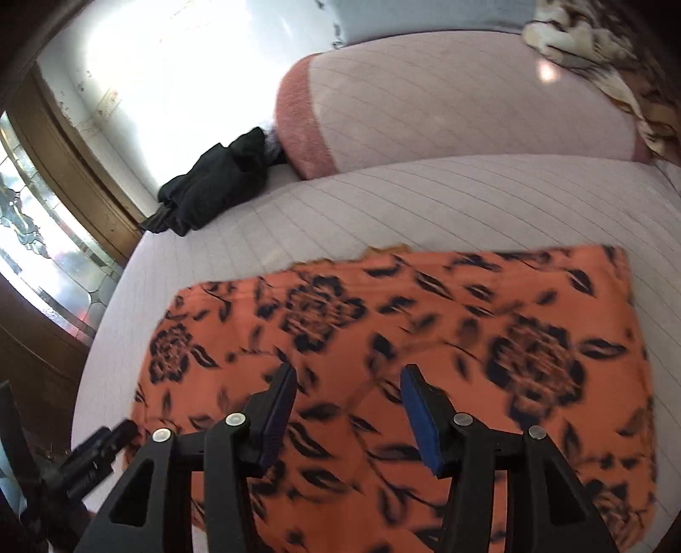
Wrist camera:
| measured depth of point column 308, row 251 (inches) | 11.4 |
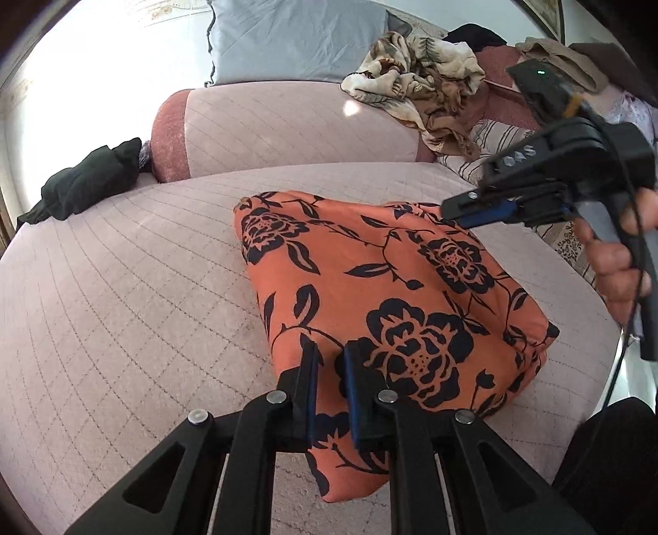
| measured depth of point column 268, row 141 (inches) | 20.2 |
